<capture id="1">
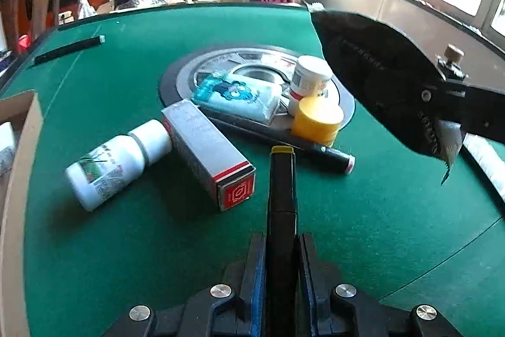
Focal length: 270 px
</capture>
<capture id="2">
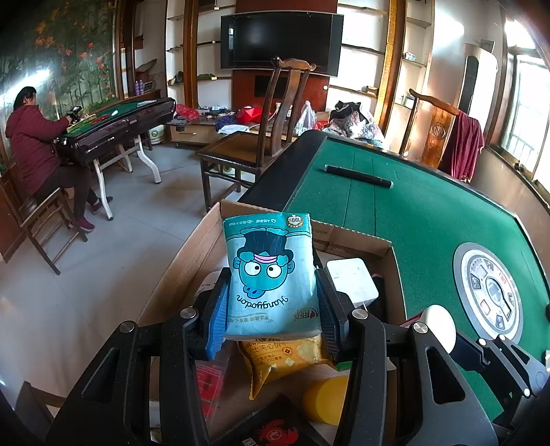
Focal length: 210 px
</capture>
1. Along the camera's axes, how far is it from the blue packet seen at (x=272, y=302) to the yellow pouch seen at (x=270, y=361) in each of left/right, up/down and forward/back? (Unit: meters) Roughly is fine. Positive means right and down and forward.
[0.00, 0.05, 0.02]
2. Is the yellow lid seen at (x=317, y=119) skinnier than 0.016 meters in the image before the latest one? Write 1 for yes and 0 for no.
0
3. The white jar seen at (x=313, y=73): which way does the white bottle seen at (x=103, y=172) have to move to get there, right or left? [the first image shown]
right
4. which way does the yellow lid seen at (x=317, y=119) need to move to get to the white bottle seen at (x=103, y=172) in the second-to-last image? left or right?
left
